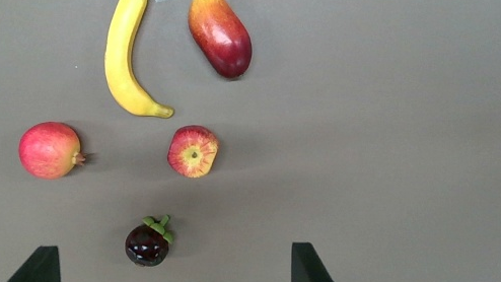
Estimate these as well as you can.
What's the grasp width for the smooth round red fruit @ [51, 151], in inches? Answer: Looks like 3.0 in.
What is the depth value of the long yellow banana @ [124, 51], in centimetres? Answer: I'd estimate 52.3 cm.
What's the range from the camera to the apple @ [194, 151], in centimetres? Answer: Looks like 51.1 cm.
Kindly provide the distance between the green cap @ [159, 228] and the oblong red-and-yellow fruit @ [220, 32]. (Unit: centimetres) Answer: It comes to 28.3 cm.
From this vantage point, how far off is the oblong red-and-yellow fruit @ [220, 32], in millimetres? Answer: I'd say 497 mm.
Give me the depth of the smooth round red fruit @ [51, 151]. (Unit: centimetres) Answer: Looks like 51.1 cm.
